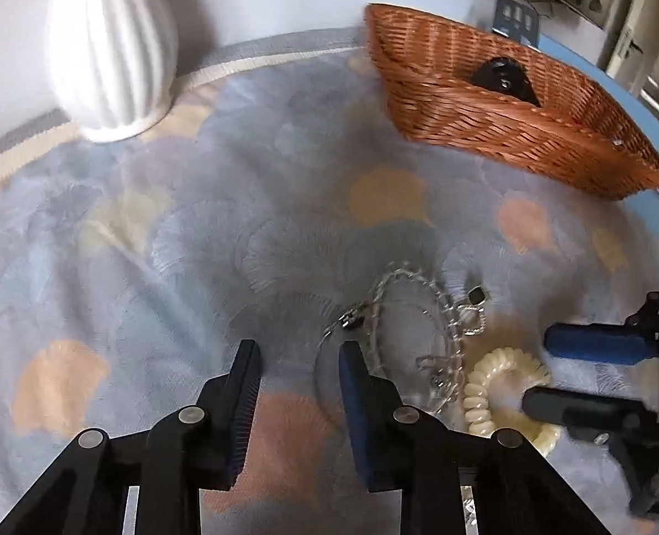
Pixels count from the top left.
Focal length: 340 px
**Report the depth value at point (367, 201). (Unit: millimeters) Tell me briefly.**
185 millimetres.

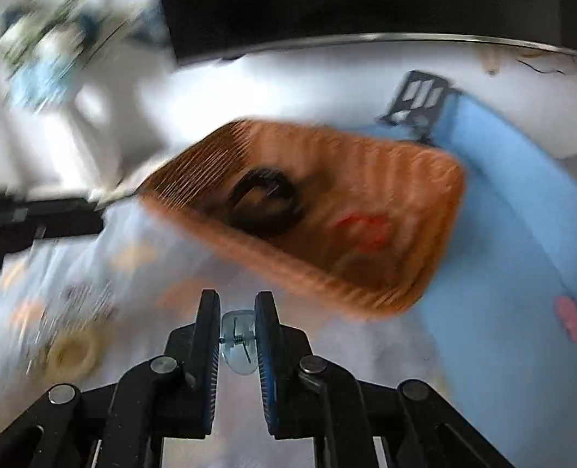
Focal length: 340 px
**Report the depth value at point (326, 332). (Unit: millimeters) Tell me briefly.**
249 millimetres.

